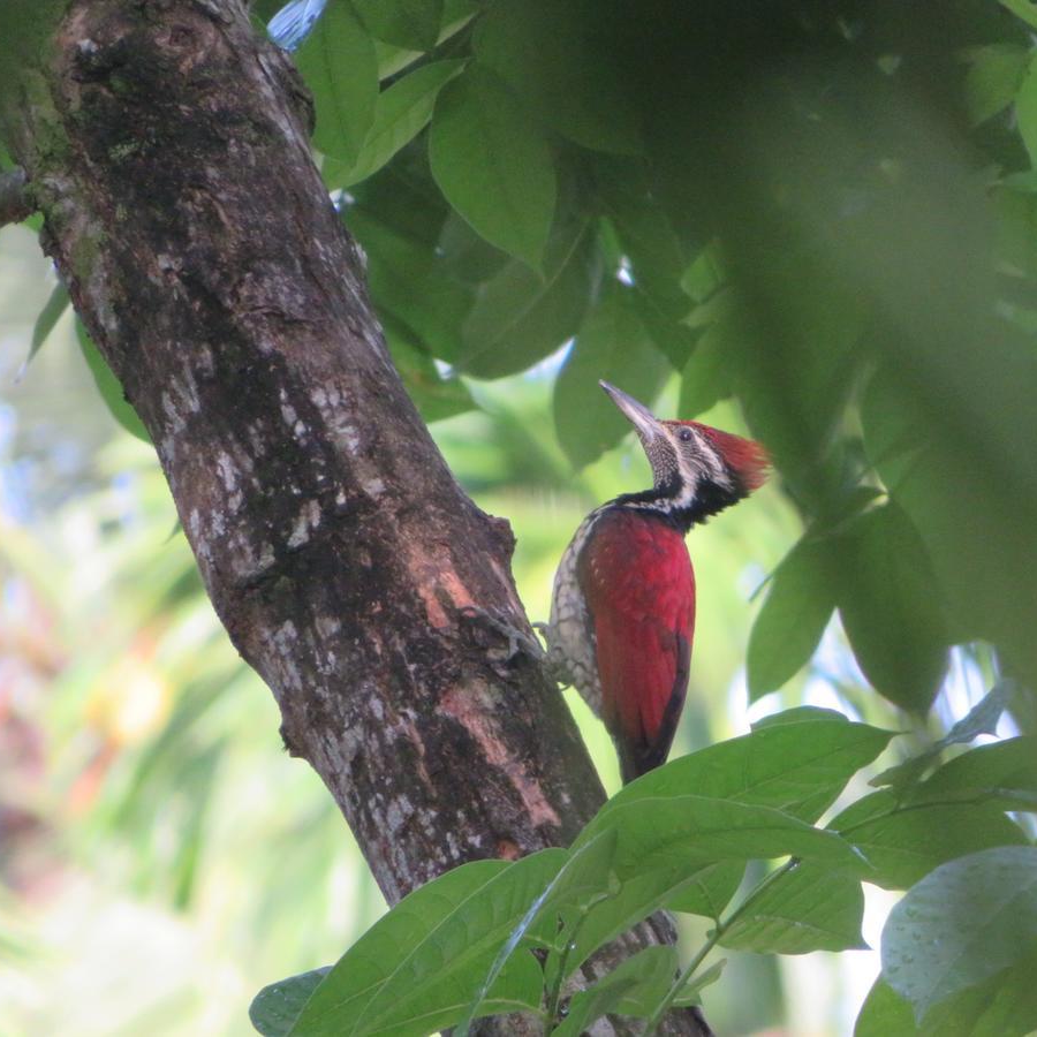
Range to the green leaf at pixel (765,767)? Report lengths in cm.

It's roughly 129 cm from the lens.

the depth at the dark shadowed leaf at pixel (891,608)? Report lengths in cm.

About 100 cm from the camera.

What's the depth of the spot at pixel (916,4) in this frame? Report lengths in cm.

The camera is 100 cm from the spot at pixel (916,4).

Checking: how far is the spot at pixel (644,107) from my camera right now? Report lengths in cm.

It's roughly 100 cm from the lens.

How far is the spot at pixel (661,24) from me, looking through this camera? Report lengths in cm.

It's 100 cm away.

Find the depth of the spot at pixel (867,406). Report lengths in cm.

Estimated at 98 cm.

